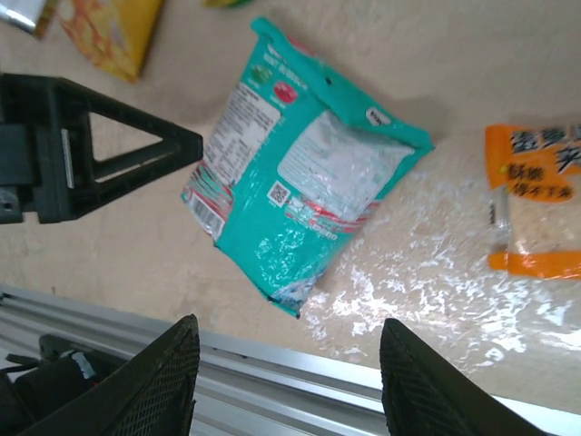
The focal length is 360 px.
> What distance separates the surface at (44, 331) from the camera? Give it in cm.
49.0 centimetres
> What distance separates the yellow packet near (113, 32) from the camera? Give it in cm.
30.5 centimetres
> What distance separates the small orange packet near (536, 204) from the camera? Give it in cm.
16.8 centimetres
> What distance separates the surface at (546, 178) from the camera? Give it in cm.
16.4 centimetres
> What distance separates the surface at (516, 161) from the camera? Give it in cm.
16.9 centimetres
> What distance separates the surface at (353, 120) from the camera? Give it in cm.
20.0 centimetres
> Say the depth of the surface at (484, 393). Give it in cm.
6.0 centimetres
